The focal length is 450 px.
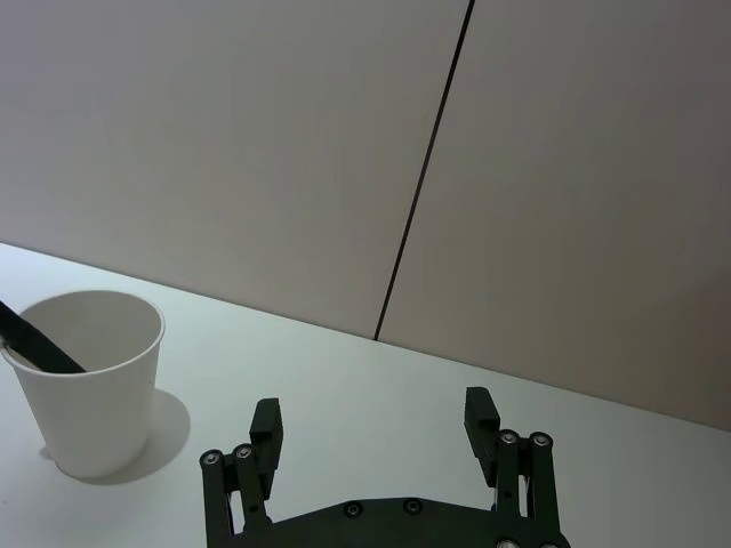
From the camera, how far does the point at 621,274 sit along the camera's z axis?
16.92 inches

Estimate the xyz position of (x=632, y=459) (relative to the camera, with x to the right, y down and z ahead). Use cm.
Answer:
(27.0, 18.6, 44.6)

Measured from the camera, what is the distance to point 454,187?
41.4 centimetres

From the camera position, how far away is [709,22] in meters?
0.326

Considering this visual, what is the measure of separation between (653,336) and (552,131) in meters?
0.244

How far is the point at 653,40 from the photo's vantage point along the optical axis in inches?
13.21

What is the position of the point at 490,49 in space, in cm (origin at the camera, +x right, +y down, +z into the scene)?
(10.2, -17.9, 35.5)

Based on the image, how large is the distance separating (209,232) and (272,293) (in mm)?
95

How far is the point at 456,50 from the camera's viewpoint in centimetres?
36.2

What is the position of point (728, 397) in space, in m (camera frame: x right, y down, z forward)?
(0.393, 0.133, 0.479)

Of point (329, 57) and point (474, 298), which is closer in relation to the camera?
point (329, 57)

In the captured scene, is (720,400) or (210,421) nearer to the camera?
(210,421)

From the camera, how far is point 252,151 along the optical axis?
16.80 inches

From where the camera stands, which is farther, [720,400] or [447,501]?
[720,400]

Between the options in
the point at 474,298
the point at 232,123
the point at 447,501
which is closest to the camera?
the point at 447,501

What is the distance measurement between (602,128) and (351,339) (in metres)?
0.318

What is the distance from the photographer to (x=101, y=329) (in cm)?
31.7

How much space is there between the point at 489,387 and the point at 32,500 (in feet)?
1.331

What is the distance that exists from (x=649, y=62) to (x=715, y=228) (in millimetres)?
163

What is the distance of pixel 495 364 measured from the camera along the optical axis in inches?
19.88

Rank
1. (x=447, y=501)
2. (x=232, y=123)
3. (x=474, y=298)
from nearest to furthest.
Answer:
(x=447, y=501) < (x=232, y=123) < (x=474, y=298)

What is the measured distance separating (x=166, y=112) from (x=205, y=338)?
22.2 centimetres

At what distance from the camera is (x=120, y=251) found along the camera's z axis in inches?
19.92
